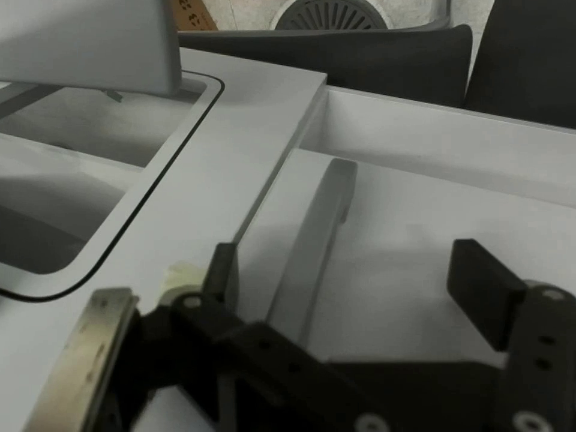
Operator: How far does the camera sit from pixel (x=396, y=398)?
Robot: 87mm
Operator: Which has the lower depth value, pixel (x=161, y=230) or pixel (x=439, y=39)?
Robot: Pixel (x=161, y=230)
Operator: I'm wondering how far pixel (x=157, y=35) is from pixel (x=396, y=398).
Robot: 177mm
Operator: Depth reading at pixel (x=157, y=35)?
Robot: 194mm
